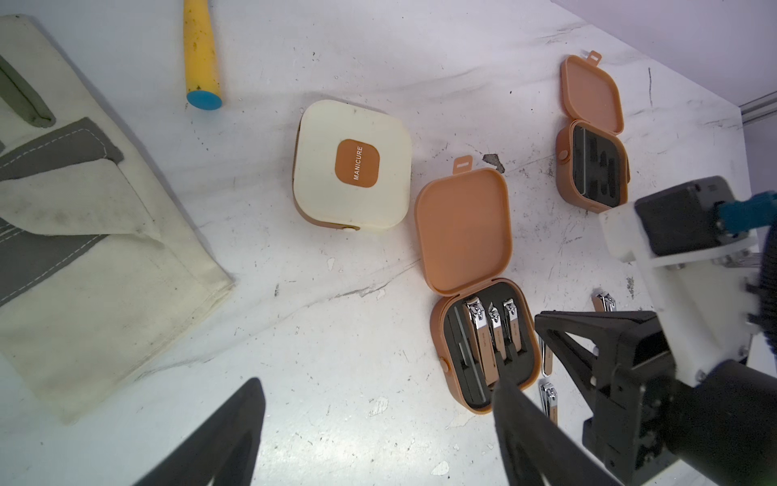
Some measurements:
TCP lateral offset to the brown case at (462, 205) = Right 0.081 meters.
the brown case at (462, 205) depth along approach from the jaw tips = 0.201 meters.
